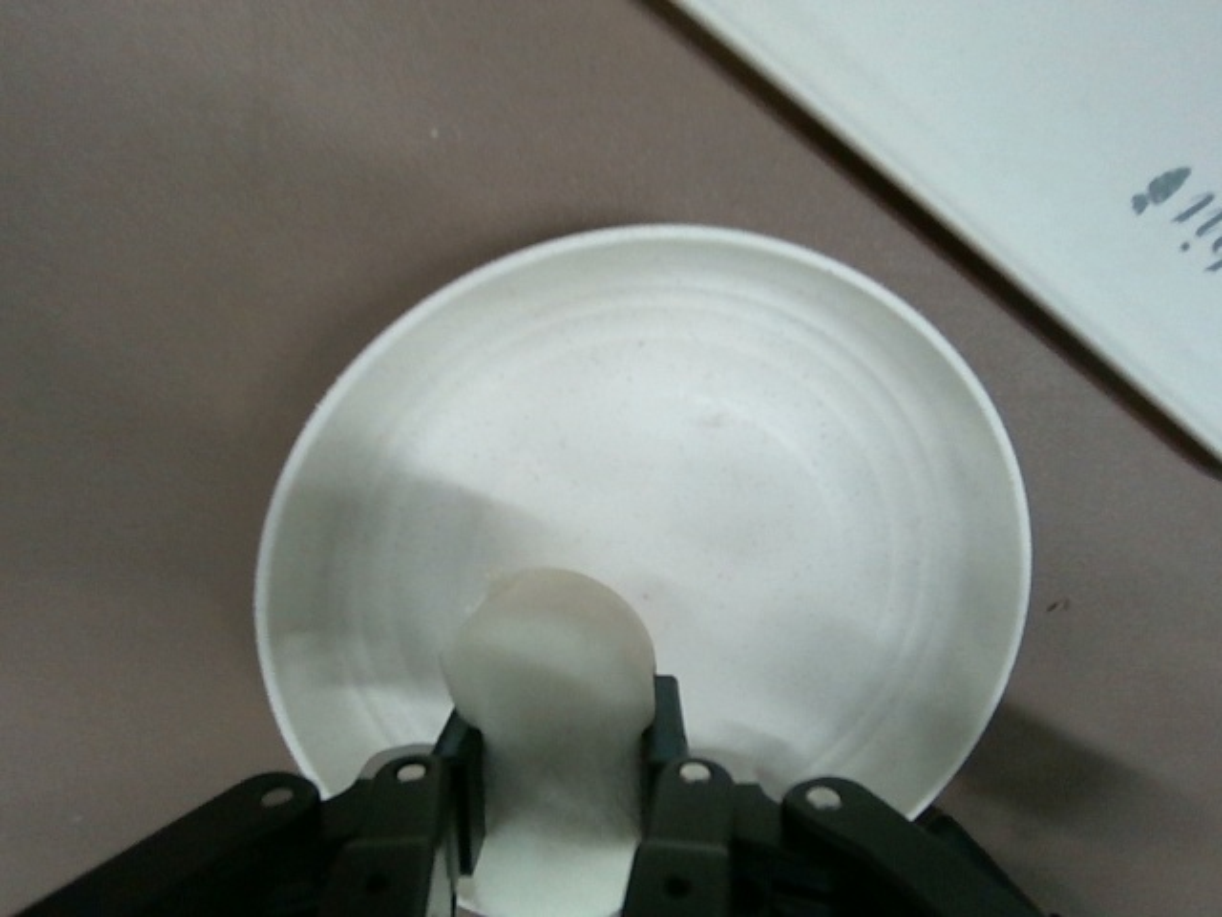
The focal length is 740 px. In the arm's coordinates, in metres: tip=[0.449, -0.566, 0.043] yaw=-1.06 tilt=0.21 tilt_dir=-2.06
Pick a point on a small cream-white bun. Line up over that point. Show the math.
Small cream-white bun: at (548, 717)
Spot straight below the gripper: (570, 746)
Error right in the picture ≈ -0.004 m
Error up in the picture ≈ 0.024 m
Picture right, in the arm's axes = (cos(yaw), sin(yaw)) = (cos(-1.06), sin(-1.06)) = (0.489, -0.872)
Picture up, in the arm's axes = (-sin(yaw), cos(yaw)) = (0.872, 0.489)
Move = error right × picture right + error up × picture up = -0.004 × (0.489, -0.872) + 0.024 × (0.872, 0.489) = (0.019, 0.015) m
Target = tip + move = (0.449, -0.566) + (0.019, 0.015) = (0.468, -0.551) m
Length of the move = √(0.019² + 0.015²) = 0.024 m
Lined up before the move (within 0.02 m)? 0.024 ≥ 0.02, so no
